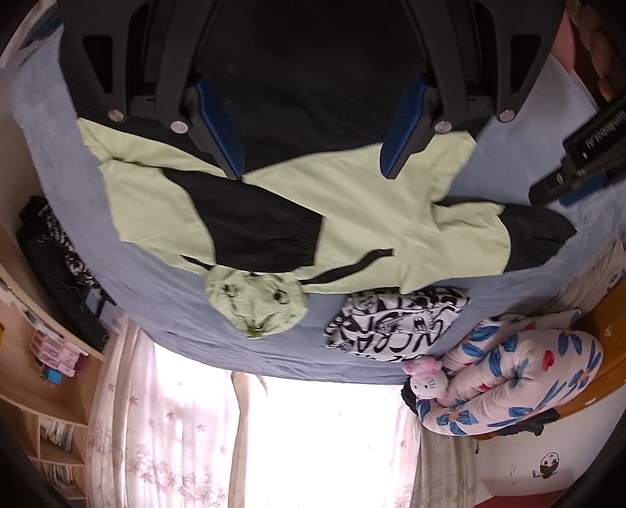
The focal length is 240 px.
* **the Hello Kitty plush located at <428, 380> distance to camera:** 723 millimeters
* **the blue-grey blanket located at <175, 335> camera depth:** 826 millimeters
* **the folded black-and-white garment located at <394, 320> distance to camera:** 491 millimeters
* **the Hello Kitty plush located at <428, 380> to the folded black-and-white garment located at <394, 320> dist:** 505 millimeters
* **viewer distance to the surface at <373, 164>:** 264 millimeters
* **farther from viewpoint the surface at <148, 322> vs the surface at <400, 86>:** the surface at <148, 322>
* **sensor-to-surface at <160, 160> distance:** 280 millimeters
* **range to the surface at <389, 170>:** 103 millimeters
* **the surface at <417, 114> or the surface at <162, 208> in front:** the surface at <417, 114>
